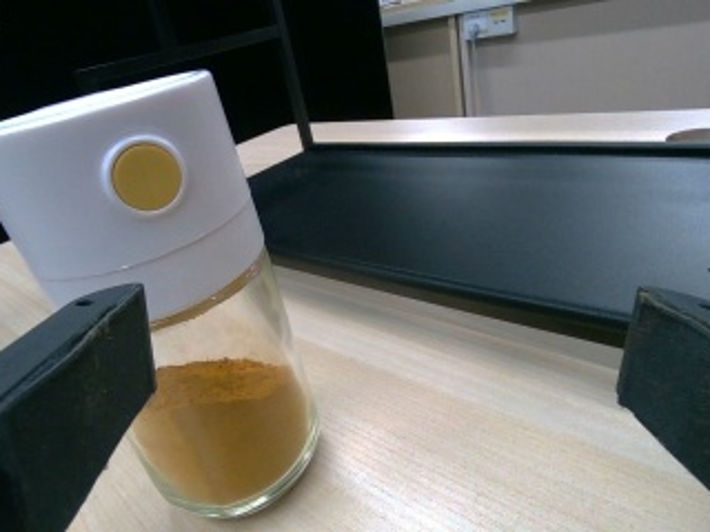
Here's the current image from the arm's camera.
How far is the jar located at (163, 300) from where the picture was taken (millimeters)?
The jar located at (163, 300) sits about 73 mm away.
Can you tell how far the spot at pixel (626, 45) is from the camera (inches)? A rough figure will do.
51 in, roughly.
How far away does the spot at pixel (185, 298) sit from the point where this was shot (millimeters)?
Maybe 75 mm.
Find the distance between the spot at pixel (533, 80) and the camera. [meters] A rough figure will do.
Somewhere near 1.44 m.
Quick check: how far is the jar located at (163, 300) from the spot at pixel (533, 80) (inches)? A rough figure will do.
Roughly 62 in.
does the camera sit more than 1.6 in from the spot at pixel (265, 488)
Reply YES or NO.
YES.
